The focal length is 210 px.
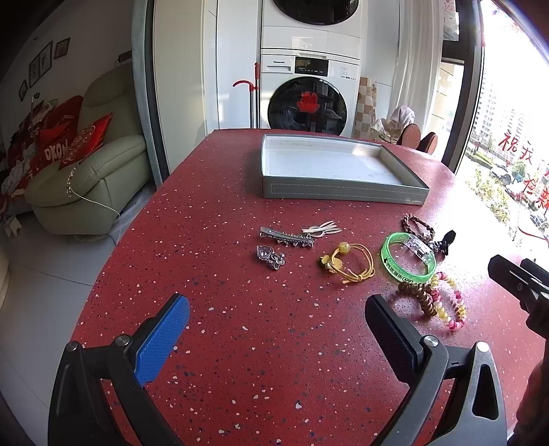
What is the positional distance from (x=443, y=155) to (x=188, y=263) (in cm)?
132.8

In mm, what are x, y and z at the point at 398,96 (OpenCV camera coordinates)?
(765, -872, 962)

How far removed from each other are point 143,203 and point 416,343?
54.98 inches

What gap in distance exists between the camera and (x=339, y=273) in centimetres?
19.8

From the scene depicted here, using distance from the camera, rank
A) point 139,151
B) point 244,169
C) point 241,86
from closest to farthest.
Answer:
point 244,169
point 139,151
point 241,86

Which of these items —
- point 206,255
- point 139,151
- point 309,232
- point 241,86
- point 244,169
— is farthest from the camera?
point 241,86

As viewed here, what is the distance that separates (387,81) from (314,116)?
65.7cm

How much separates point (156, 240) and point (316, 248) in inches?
7.79

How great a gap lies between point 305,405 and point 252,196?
271mm

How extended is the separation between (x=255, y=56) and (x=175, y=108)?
0.554 metres

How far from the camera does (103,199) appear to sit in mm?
714

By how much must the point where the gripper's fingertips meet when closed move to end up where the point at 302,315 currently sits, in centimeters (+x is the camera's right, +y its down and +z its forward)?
(2.2, 3.6, 4.5)

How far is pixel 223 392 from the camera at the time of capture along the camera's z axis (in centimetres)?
12.2

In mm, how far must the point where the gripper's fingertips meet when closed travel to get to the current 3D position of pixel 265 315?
57

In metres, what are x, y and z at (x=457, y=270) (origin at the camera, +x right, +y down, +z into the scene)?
(0.250, 0.049, 0.210)

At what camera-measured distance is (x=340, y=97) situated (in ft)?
3.461

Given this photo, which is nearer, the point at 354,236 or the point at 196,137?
the point at 354,236

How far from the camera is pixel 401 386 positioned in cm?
11.9

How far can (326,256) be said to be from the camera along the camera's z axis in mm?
218

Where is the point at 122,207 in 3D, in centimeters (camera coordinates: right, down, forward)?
(-80.0, -14.1, 87.7)

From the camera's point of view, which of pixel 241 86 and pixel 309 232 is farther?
pixel 241 86

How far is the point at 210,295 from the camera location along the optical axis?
7.34 inches

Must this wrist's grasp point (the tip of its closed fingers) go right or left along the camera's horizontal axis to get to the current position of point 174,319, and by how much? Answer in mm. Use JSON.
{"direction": "left", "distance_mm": 50}

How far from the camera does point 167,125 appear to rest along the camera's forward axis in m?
0.897

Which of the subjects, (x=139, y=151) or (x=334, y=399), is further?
(x=139, y=151)

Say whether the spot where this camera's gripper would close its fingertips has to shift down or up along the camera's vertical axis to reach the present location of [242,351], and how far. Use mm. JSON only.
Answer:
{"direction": "down", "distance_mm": 58}

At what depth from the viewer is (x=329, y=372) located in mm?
136
